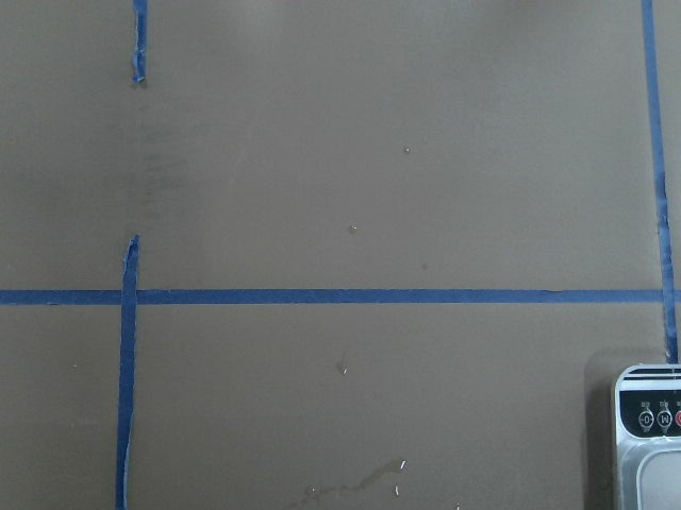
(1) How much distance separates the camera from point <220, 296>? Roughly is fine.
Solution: 341 millimeters.
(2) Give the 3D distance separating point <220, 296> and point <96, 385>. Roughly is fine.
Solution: 98 millimeters.
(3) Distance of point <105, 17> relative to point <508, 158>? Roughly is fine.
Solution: 309 millimeters.
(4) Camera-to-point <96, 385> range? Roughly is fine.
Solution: 325 millimeters.
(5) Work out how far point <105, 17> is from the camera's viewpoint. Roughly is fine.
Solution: 346 millimeters.
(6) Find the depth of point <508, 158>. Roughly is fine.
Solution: 378 millimeters.
